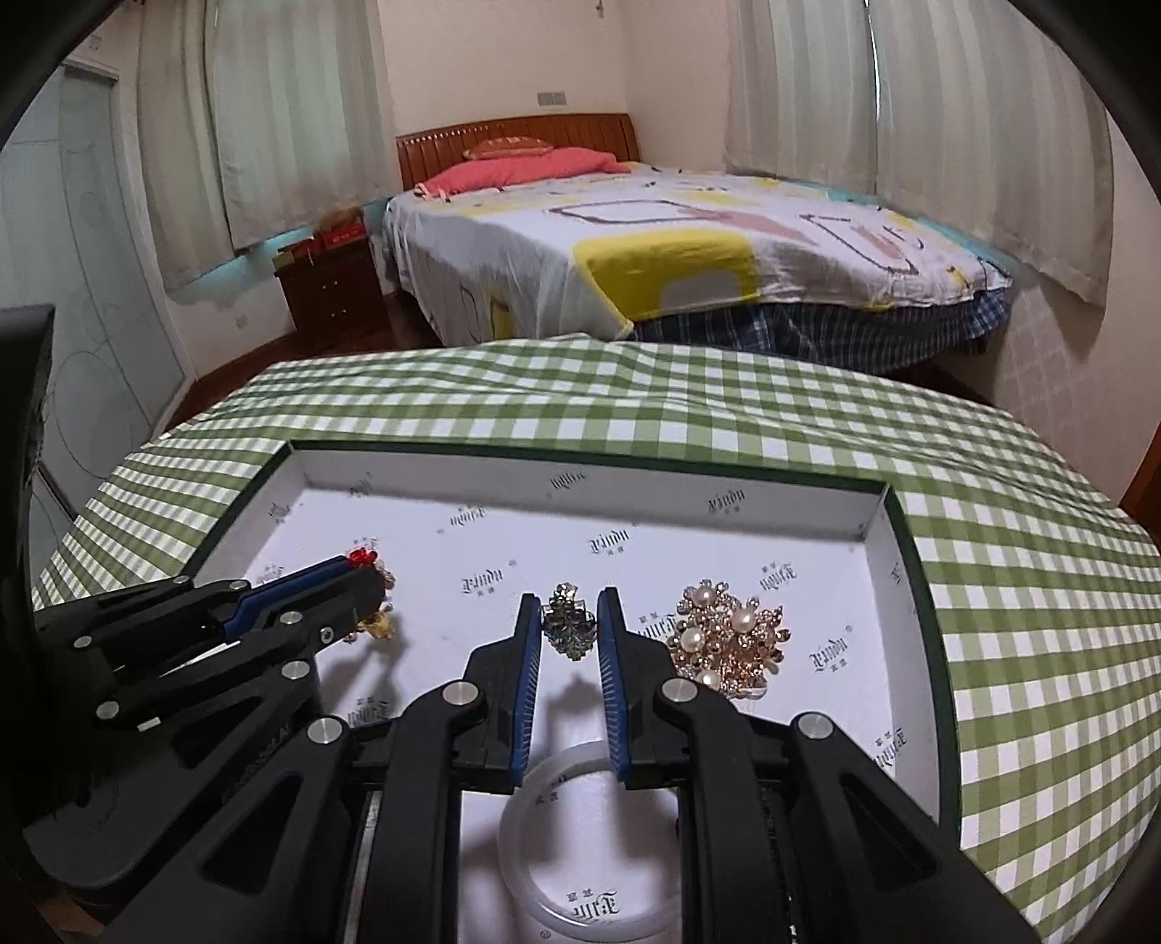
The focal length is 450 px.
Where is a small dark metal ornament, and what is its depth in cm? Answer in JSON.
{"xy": [568, 622], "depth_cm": 12.0}
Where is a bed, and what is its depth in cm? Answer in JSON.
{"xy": [690, 240], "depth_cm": 39.6}
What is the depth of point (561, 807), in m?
0.119
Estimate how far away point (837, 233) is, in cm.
59.4
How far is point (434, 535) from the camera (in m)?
0.213
